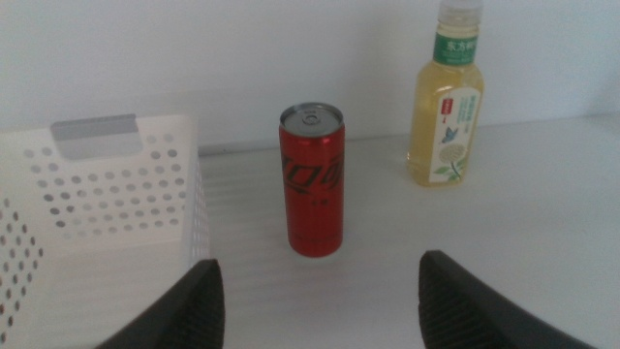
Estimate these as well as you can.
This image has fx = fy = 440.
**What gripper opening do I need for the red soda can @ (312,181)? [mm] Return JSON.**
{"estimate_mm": 51}

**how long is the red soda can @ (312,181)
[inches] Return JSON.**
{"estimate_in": 5.7}

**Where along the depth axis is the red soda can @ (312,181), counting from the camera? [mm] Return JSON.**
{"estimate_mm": 359}

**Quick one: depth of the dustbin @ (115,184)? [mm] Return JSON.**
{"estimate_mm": 410}

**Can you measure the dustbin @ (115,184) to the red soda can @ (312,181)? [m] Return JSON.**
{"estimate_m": 0.190}

